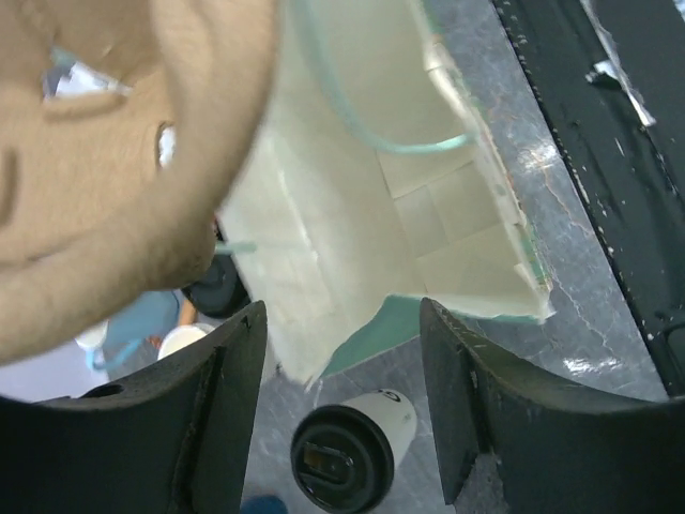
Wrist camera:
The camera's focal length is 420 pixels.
For the fingertips to be even with the black lid at <340, 452>, the arm must advance 1.1 cm.
The side offset from the fingertips to the black lid at <340, 452> works out to 0.4 cm to the left.
